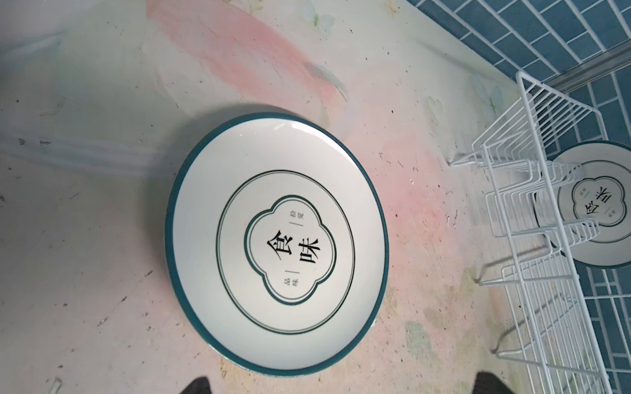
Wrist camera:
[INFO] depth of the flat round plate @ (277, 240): 0.245 m
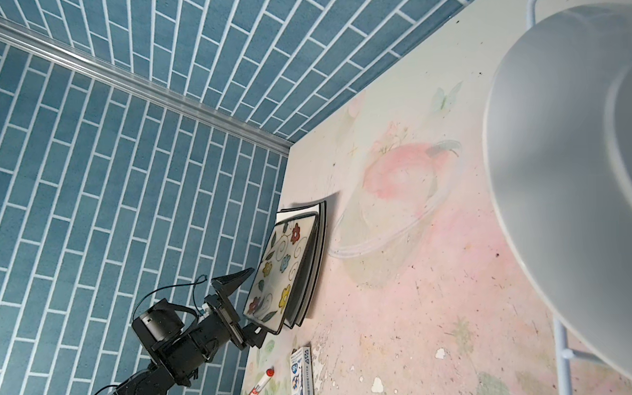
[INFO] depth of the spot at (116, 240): 0.726 m
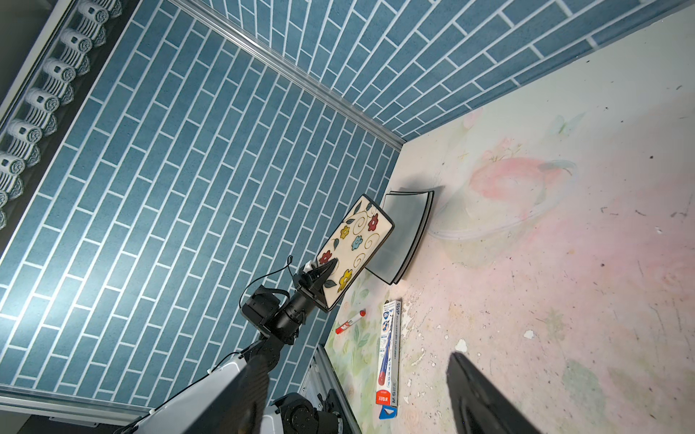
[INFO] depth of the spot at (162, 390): 0.699 m
